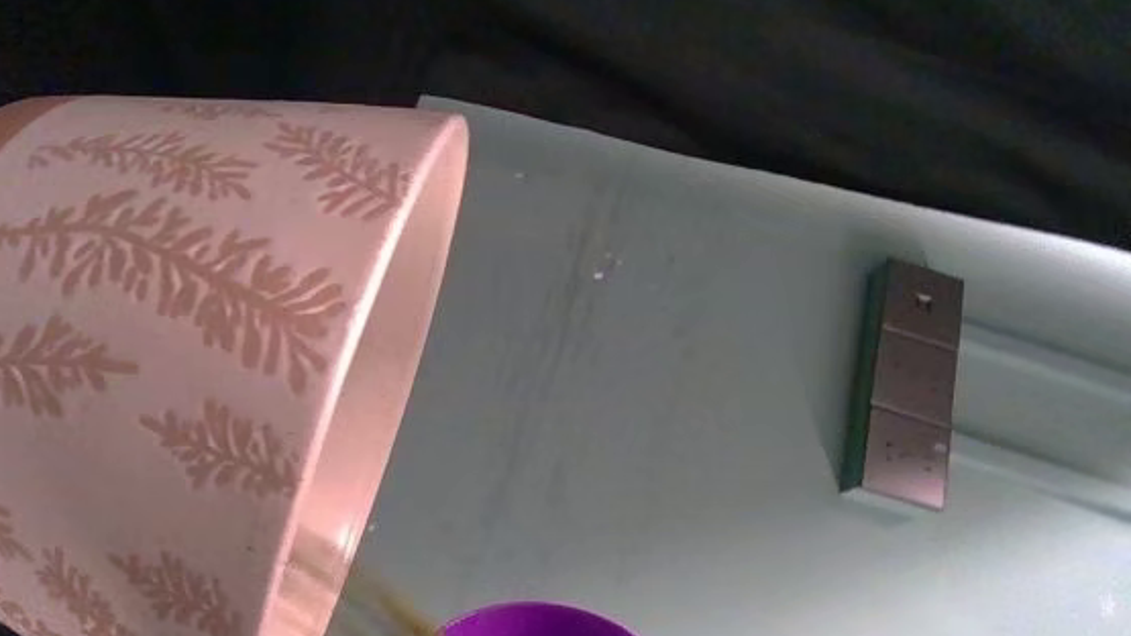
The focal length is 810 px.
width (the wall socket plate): 94 mm
